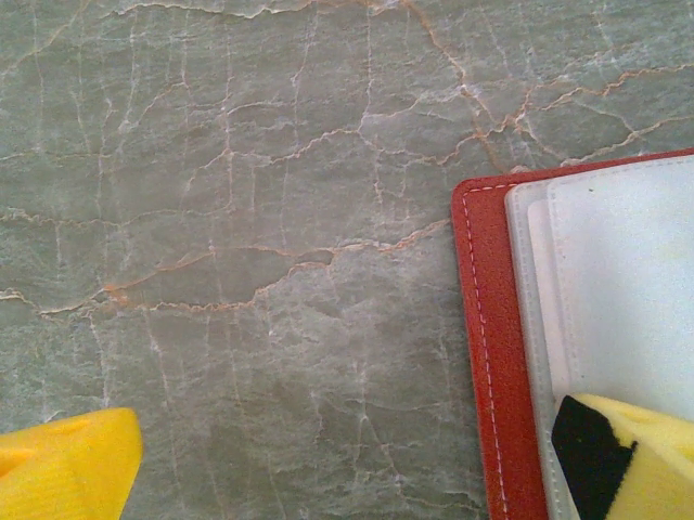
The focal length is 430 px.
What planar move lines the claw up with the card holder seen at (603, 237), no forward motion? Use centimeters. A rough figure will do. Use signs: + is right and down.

[+6, -3]

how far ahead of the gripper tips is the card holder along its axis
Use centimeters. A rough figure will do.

2

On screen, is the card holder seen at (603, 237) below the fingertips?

no

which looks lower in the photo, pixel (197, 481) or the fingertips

pixel (197, 481)

